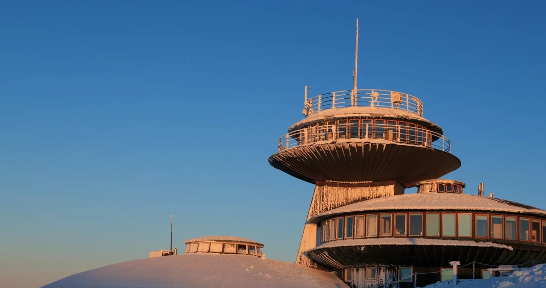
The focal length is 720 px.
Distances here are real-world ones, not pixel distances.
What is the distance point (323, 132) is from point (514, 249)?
56.9ft

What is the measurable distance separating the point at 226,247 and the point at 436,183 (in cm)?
1671

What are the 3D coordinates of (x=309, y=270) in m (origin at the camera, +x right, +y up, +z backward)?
(2.68, -9.30, -52.61)

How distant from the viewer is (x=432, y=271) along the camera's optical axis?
4428 cm

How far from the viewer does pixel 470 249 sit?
42.2 meters

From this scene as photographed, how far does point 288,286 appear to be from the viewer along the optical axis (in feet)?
155

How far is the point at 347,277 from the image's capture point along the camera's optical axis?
4981 cm

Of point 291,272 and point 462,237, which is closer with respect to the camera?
point 462,237

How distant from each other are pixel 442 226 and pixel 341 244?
6.54m

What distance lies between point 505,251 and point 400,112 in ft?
49.5

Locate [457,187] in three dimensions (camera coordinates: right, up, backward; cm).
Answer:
(1389, -326, -5390)

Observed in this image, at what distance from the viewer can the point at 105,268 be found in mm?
53813

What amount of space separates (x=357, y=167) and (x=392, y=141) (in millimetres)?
3605

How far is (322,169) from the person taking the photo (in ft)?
178

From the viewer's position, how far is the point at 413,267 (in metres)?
44.8

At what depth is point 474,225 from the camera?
42643 millimetres

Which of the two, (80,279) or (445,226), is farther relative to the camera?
(80,279)

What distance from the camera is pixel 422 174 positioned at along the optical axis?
5584 centimetres

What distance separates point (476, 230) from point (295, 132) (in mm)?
18598

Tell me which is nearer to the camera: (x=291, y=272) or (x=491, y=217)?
(x=491, y=217)

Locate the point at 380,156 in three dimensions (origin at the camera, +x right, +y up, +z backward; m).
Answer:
(7.69, -0.88, -51.33)
